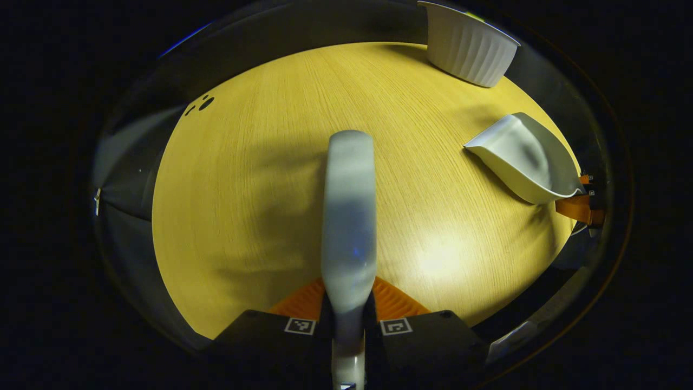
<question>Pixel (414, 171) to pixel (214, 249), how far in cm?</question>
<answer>My estimate is 27 centimetres.</answer>
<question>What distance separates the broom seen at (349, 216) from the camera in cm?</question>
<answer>Somewhere near 11 centimetres.</answer>
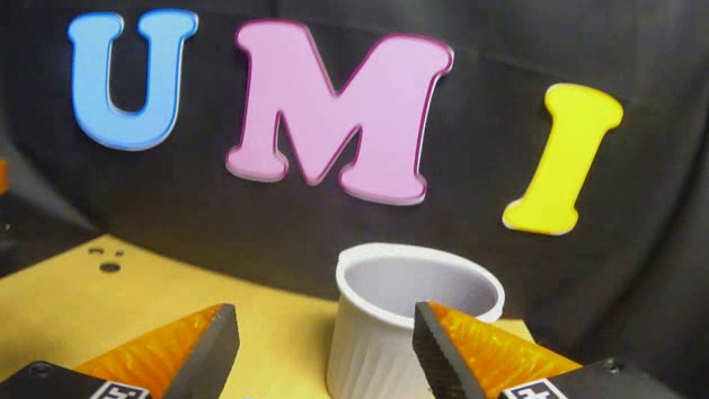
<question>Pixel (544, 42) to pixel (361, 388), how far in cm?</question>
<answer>My estimate is 63 centimetres.</answer>
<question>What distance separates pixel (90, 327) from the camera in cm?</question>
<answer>Somewhere near 48 centimetres.</answer>
